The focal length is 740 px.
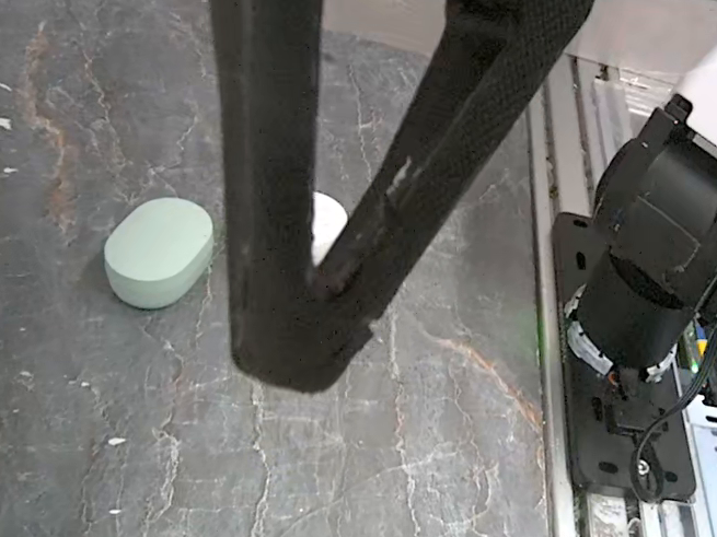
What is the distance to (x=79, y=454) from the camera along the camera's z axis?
35.2 centimetres

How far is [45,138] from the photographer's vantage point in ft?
1.576

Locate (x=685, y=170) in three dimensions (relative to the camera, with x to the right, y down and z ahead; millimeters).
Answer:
(148, -42, 312)

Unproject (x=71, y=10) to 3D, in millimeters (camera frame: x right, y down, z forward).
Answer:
(-184, -161, 565)

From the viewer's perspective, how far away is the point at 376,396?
1.277 ft

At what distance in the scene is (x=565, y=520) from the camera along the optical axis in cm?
35.3

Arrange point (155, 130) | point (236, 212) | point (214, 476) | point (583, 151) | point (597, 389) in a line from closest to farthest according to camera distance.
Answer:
point (236, 212) → point (214, 476) → point (597, 389) → point (155, 130) → point (583, 151)

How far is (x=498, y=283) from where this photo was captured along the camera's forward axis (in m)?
0.457

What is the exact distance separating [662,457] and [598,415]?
4.2 centimetres

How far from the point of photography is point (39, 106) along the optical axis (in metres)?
0.498

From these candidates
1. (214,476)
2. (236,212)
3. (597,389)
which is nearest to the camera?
(236,212)

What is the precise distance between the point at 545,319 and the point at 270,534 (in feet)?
0.667

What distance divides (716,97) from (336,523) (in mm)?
249

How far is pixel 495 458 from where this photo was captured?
0.373 meters

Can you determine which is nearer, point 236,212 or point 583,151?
point 236,212

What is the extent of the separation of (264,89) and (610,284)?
0.331 m

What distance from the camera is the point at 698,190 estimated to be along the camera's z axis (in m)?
0.309

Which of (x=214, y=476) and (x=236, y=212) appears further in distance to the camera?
(x=214, y=476)

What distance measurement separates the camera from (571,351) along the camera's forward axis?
1.360 ft

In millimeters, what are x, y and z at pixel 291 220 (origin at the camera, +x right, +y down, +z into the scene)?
(-7, -5, 98)

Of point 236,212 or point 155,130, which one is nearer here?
point 236,212

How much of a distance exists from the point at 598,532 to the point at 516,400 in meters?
0.081
